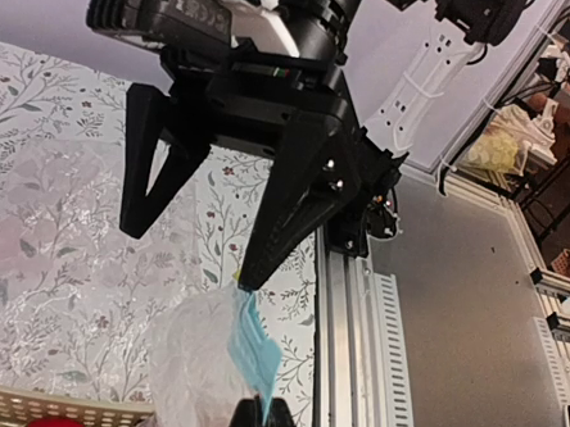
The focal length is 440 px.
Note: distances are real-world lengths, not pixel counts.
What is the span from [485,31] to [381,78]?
0.36 metres

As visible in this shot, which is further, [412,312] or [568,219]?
[568,219]

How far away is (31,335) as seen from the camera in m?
0.37

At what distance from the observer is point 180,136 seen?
23.5 centimetres

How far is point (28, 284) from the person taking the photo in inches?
15.91

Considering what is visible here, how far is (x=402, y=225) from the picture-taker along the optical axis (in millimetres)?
740

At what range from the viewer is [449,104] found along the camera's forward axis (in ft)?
2.61

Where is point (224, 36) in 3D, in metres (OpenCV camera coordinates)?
(-0.023, -0.068, 0.157)

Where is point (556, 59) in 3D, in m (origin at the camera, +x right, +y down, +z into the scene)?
(0.527, -0.287, 0.698)

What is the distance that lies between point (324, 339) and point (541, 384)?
0.41 metres

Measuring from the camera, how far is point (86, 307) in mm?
419

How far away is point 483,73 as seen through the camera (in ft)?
2.44

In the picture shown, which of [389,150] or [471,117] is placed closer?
[389,150]

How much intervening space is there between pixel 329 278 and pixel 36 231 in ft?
1.24

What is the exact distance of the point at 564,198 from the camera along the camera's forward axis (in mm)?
2993

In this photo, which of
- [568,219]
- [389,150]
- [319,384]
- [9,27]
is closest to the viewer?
[319,384]

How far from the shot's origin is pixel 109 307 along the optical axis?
431mm

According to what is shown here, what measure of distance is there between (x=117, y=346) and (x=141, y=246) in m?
0.13

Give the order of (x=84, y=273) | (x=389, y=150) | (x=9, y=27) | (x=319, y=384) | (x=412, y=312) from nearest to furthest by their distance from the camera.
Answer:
(x=84, y=273)
(x=319, y=384)
(x=389, y=150)
(x=412, y=312)
(x=9, y=27)

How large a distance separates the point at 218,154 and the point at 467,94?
491 mm

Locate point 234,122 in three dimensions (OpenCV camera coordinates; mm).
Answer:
(-28, -51, 242)

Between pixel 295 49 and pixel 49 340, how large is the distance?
1.184 ft
